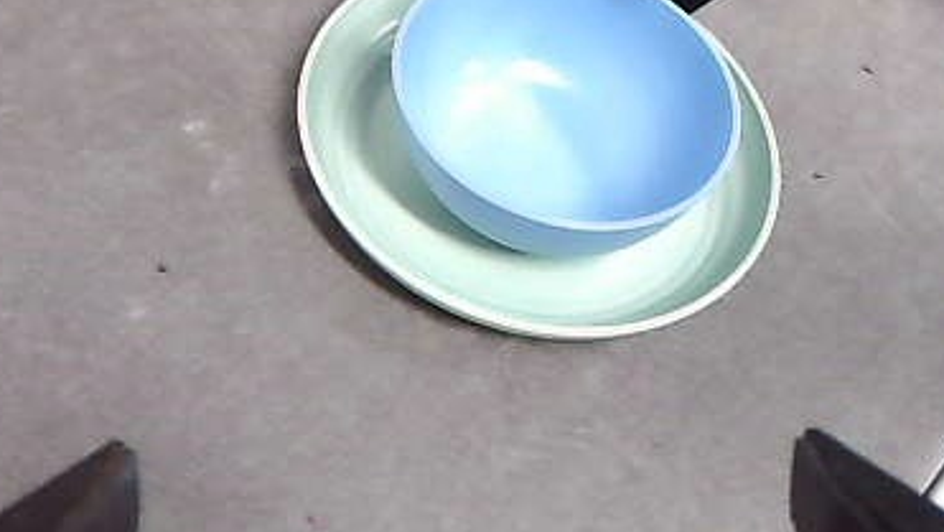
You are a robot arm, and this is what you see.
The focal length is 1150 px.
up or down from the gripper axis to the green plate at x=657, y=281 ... Down
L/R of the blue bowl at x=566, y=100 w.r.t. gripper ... Right
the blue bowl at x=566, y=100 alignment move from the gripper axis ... Right by 0.041 meters, down by 0.069 meters
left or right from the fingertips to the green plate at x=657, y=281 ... Right
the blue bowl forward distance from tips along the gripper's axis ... 0.385 meters
